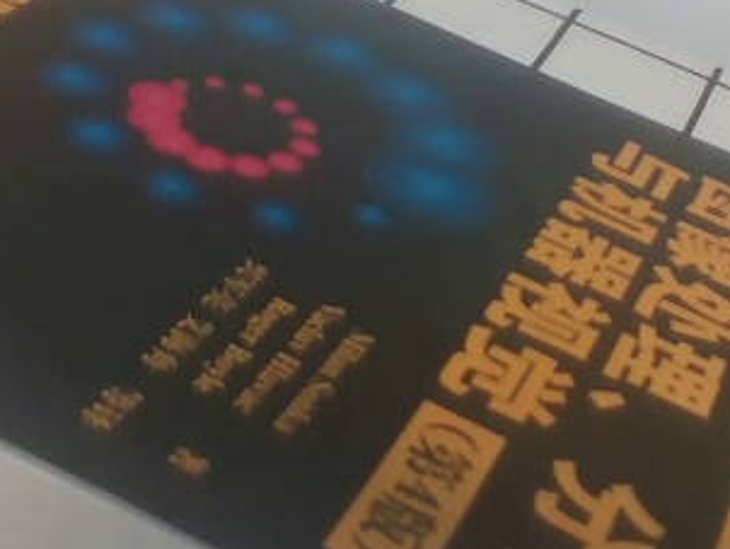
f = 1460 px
**Question:** Please tell me whether pixel (x=269, y=47) or pixel (x=426, y=320) is farther from the camera.
**Answer:** pixel (x=269, y=47)

**Question:** Please compute the straight-line distance between pixel (x=303, y=78) and pixel (x=61, y=209).
**Answer:** 7.7 centimetres

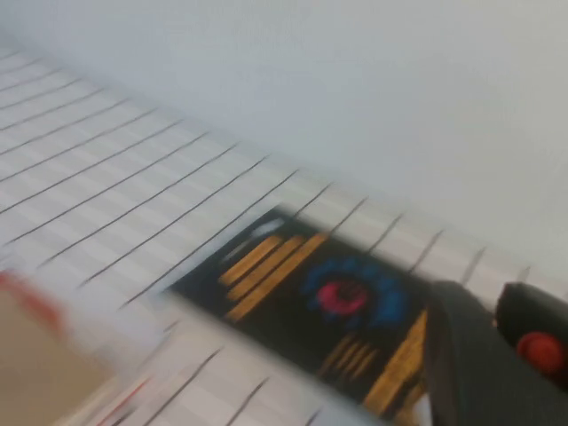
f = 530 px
**Question:** Please tell me whether pixel (x=551, y=69) or pixel (x=122, y=131) is farther from the camera.
**Answer:** pixel (x=122, y=131)

**Question:** Please compute the straight-line distance between pixel (x=240, y=211) and pixel (x=374, y=183).
**Answer:** 16.4 centimetres

